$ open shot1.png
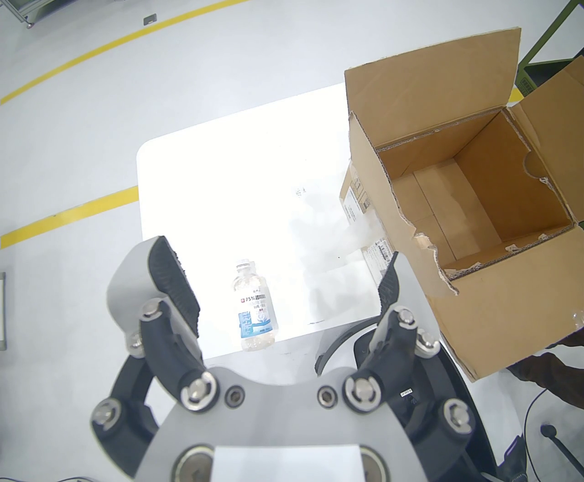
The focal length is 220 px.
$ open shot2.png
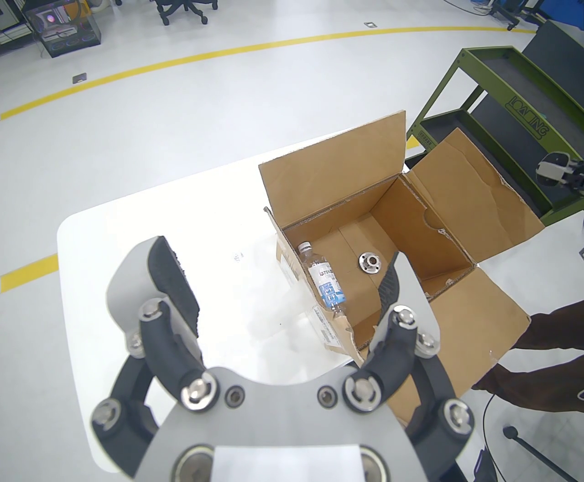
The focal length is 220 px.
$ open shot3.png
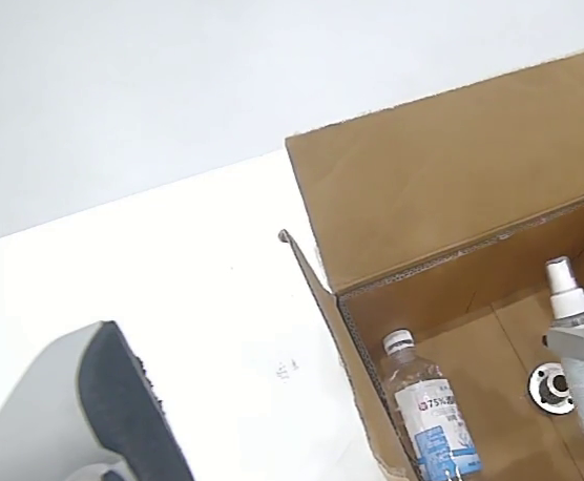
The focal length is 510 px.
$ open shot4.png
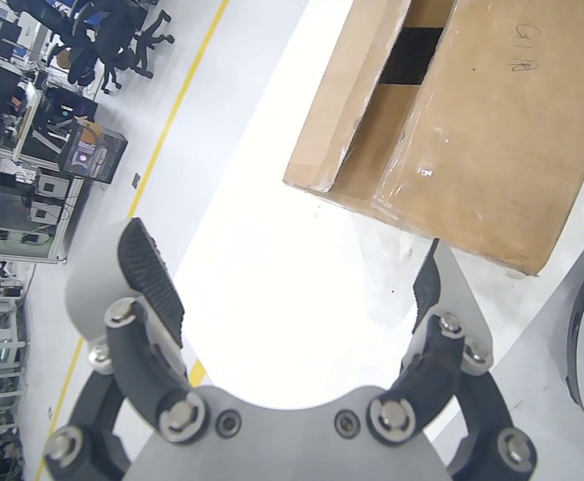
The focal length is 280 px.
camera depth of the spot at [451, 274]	102 millimeters
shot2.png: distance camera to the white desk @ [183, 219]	557 millimeters
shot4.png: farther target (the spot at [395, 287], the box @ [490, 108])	The spot at [395, 287]
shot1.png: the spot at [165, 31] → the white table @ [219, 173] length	632 millimeters
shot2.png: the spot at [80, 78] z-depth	1565 millimeters
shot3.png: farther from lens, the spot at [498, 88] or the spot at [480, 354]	The spot at [480, 354]
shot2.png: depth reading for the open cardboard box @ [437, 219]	432 millimeters
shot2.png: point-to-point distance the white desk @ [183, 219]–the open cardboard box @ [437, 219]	585 millimeters
